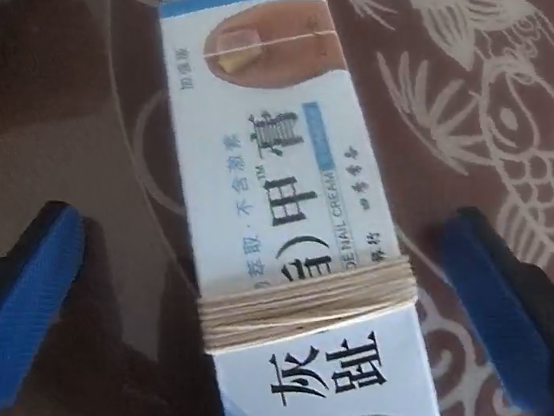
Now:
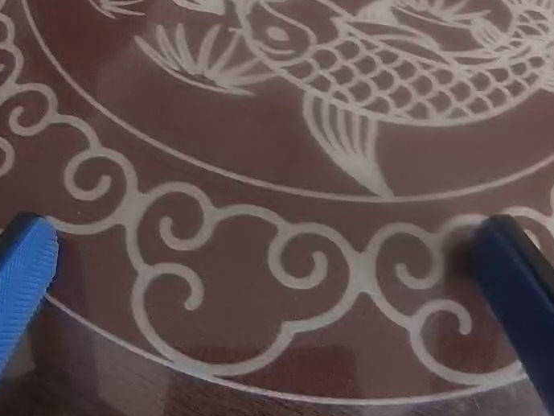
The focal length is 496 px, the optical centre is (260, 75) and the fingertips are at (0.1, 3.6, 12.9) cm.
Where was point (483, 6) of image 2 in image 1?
out of view
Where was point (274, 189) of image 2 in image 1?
[441, 277]
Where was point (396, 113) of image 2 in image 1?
out of view
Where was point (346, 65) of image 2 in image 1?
[551, 183]
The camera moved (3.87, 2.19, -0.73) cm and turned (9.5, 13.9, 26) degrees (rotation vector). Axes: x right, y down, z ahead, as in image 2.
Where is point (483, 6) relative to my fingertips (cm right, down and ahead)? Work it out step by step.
Same point in image 1: out of view, so can't triangulate
Depth ≈ 16.0 cm
Right of the camera ≈ 7.8 cm
Down from the camera ≈ -2.4 cm
From the fingertips = (right, down, depth) - fingertips = (7.8, -2.4, 16.0) - (0.1, 3.6, 12.9) = (7.7, -6.0, 3.1) cm
Between the fingers? no
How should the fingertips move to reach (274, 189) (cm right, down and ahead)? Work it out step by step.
Same point in image 1: (441, 277)
Lens distortion: too large to triangulate
Depth ≈ 12.3 cm
Right of the camera = (x - centre x) * depth / focal length = (274 - 260) * 12.3 / 496 = 0.3 cm
Down from the camera = (y - centre y) * depth / focal length = (189 - 75) * 12.3 / 496 = 2.8 cm
From the fingertips = (right, down, depth) - fingertips = (0.3, 2.8, 12.3) - (0.1, 3.6, 12.9) = (0.2, -0.8, -0.6) cm
Between the fingers? yes
